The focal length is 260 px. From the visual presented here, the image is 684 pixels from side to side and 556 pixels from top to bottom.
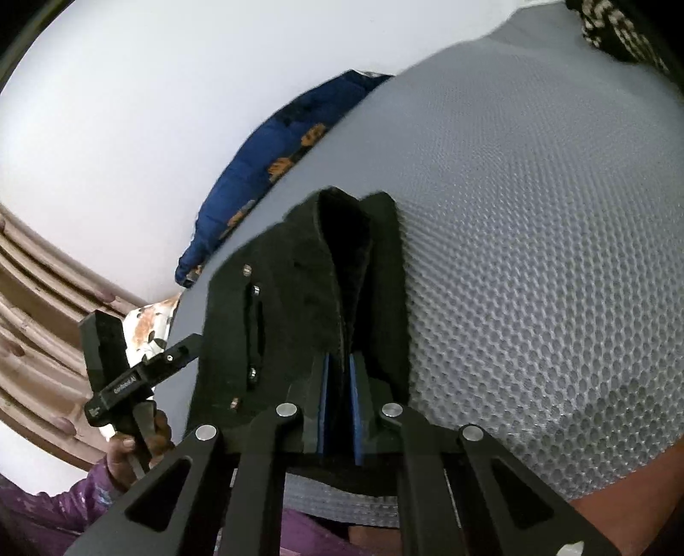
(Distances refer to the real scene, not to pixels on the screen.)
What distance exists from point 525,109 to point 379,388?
0.231 meters

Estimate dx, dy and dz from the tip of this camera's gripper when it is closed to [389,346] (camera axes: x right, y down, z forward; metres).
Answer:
(0.024, -0.008, 0.002)

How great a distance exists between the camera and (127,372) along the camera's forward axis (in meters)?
0.161

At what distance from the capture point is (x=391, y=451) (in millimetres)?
62

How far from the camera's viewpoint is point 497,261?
11.7 centimetres

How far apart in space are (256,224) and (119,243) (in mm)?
786

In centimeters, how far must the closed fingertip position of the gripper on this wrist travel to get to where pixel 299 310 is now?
3.8

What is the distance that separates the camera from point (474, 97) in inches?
7.31

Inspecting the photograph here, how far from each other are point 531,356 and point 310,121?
1.631 feet

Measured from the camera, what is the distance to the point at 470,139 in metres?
0.169

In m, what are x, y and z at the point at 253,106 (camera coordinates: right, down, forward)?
(-0.192, -0.408, 0.458)

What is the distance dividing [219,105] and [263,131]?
15.7cm

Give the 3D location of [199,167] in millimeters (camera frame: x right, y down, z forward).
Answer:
(-377, -329, 577)

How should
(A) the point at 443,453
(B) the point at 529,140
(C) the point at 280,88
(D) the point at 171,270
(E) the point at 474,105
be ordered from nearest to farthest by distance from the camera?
(A) the point at 443,453 < (B) the point at 529,140 < (E) the point at 474,105 < (C) the point at 280,88 < (D) the point at 171,270

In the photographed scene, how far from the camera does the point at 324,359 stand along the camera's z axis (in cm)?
10.9

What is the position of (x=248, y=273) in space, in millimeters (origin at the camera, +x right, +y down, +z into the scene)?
(-71, -14, 197)

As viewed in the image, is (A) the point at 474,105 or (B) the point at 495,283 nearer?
(B) the point at 495,283

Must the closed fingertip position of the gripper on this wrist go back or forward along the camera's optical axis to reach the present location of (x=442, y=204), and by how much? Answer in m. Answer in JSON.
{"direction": "forward", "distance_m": 0.033}

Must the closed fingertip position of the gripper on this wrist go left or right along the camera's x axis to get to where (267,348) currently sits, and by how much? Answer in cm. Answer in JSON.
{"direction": "left", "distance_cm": 4.8}

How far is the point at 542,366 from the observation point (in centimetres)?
8.0

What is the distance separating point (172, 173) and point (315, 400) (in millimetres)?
774

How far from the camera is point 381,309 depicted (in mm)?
141

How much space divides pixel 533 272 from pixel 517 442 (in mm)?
76

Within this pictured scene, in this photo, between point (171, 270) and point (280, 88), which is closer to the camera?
point (280, 88)

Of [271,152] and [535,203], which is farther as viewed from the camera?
[271,152]

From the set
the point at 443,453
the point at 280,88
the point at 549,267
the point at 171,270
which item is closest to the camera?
the point at 443,453

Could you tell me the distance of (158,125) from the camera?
46.0 centimetres
